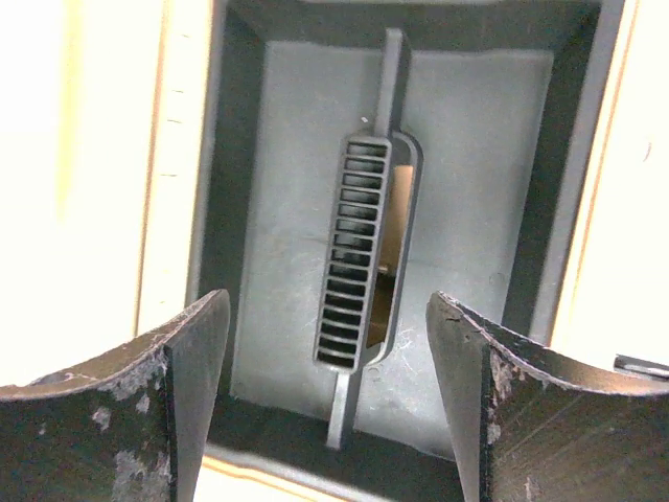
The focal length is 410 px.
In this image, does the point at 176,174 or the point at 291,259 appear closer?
the point at 176,174

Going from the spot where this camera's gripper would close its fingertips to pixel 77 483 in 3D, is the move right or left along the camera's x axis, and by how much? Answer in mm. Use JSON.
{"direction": "left", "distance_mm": 38}

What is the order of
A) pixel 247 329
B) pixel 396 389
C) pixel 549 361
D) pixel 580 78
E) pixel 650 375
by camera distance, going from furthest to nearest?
pixel 247 329 > pixel 396 389 > pixel 650 375 > pixel 580 78 > pixel 549 361

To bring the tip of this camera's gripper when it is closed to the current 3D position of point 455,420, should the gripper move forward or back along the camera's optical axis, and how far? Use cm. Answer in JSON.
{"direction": "back", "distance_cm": 3.2}

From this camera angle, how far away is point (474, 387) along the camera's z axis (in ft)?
0.331

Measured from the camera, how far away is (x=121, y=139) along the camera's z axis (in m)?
0.225

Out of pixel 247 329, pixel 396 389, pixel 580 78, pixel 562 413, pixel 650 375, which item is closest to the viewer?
pixel 562 413

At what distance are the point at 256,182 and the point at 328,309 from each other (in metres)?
0.109

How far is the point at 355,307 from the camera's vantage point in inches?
8.51

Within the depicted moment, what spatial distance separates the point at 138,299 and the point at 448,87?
0.225 m

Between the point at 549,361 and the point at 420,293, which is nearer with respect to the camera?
the point at 549,361

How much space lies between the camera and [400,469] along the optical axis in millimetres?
247

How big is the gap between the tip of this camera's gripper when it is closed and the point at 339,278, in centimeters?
6.6

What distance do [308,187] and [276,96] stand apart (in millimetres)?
64

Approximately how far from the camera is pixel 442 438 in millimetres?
259

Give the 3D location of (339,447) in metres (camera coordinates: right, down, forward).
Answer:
(0.004, 0.121, 0.254)

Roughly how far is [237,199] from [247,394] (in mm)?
140

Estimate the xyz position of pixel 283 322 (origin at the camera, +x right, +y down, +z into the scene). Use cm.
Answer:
(-3.4, 4.8, 28.2)

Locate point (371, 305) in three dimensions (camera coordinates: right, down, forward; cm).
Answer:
(2.1, 2.8, 21.8)

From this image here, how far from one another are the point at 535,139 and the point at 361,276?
126mm

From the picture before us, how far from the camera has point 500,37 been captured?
8.42 inches

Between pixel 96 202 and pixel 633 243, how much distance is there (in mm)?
272

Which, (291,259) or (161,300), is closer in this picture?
(161,300)

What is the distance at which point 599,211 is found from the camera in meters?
0.184

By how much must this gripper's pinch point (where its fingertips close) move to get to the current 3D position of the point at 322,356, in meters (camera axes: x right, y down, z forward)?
(-0.004, 0.039, 0.076)

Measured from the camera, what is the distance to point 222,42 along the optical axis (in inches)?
9.08

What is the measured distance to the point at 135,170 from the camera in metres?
0.235
